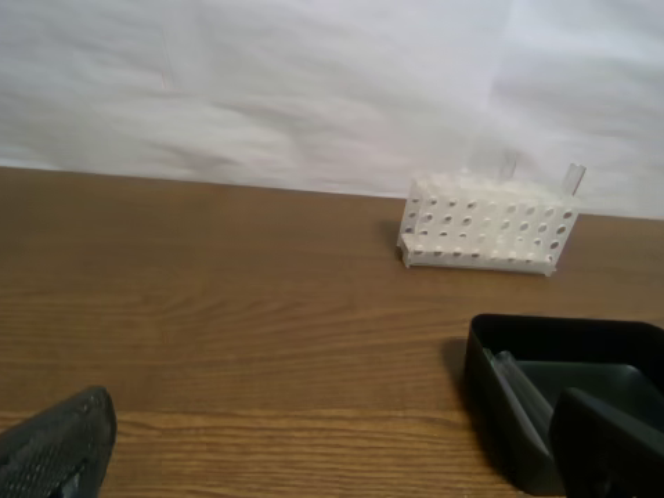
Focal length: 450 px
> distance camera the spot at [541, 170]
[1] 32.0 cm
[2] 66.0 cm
[2]
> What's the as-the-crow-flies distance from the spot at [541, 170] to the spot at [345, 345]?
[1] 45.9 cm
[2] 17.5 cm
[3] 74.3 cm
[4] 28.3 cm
[1]
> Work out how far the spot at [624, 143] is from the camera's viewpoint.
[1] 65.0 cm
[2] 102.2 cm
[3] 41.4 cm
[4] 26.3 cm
[1]
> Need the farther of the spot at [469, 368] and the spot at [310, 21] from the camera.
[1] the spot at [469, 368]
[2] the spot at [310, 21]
[2]
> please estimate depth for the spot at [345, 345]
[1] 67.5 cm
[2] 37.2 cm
[2]
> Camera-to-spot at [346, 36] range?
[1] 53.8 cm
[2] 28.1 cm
[1]
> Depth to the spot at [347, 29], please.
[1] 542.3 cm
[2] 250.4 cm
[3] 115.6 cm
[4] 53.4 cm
[4]
